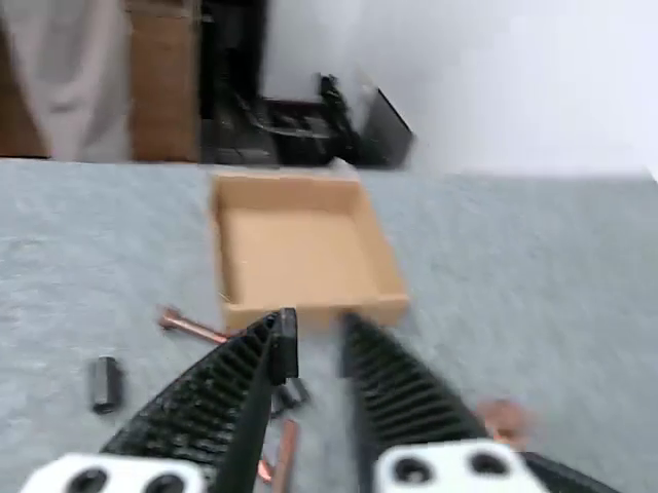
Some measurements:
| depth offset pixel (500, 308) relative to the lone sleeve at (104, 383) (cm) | 11.3 |
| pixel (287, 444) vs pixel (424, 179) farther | pixel (424, 179) |
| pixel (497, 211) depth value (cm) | 54.3 |
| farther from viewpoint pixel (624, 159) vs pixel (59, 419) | pixel (624, 159) |
